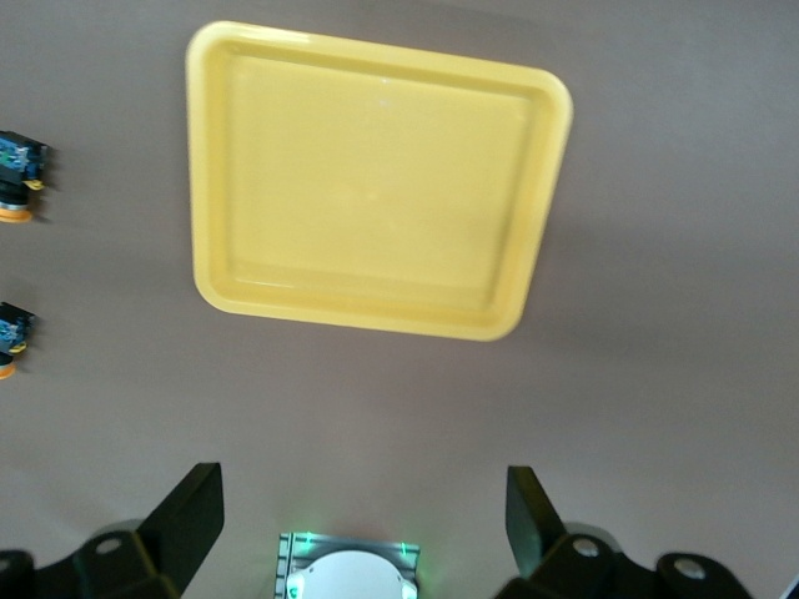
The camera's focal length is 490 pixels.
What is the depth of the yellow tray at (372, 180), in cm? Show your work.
Real size ~ 33.2 cm
Edges: (190, 161), (546, 212)
Size in the image = sqrt((546 - 190)**2 + (212 - 161)**2) = 360 px
Distance = focal length * real size / size in the image = 490 * 33.2 / 360 = 45.2 cm
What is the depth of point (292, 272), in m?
0.508
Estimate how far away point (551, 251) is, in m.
0.504
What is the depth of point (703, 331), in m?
0.546
